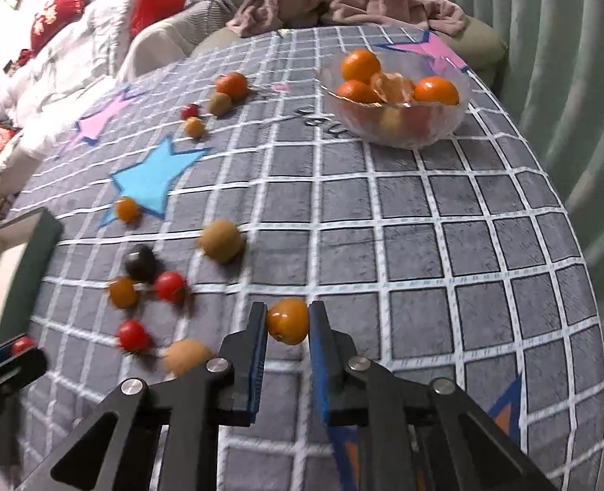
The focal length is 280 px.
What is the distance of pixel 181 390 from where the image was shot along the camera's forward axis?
0.214ft

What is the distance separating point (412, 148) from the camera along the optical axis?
0.192m

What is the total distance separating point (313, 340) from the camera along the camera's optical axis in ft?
0.323

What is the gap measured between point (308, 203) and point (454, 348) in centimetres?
12.8

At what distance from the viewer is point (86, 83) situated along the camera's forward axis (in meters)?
1.148

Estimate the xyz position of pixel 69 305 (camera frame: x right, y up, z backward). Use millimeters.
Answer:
(-197, -53, -175)

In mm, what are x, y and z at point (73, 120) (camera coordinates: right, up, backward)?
(-1058, 585, -889)

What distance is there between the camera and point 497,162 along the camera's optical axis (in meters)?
0.181

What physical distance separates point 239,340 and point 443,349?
0.101 m

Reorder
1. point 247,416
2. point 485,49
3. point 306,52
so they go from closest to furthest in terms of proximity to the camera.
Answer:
point 247,416 < point 306,52 < point 485,49

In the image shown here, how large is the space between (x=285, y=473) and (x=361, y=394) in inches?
3.05

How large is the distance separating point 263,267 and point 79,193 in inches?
10.90

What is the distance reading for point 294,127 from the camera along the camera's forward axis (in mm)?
239

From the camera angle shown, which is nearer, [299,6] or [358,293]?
[358,293]

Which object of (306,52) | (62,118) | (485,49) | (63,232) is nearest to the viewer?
(63,232)

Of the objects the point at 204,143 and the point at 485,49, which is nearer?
the point at 204,143

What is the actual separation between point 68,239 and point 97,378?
166 millimetres

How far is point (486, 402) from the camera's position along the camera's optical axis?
103 millimetres

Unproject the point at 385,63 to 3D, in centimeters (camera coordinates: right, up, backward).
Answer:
(8.1, 16.9, -21.5)

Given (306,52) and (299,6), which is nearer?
(306,52)

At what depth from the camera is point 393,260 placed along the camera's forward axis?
0.512 feet

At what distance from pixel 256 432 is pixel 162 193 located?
20.2 centimetres

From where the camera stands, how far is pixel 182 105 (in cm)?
32.1
